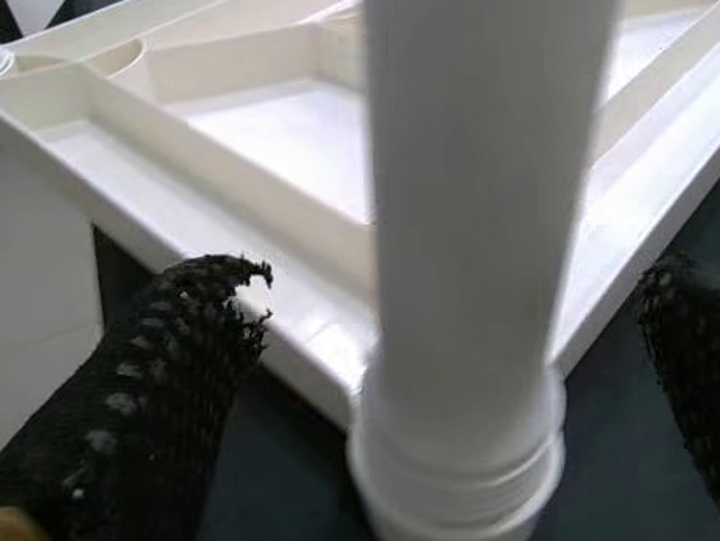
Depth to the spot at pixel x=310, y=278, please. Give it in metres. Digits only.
0.185

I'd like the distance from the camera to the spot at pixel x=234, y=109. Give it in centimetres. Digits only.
27.3

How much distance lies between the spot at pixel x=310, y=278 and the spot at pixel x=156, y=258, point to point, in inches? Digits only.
1.7

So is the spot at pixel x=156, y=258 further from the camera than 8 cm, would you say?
yes

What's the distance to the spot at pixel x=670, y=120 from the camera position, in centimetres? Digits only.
23.4

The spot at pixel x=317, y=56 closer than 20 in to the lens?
yes

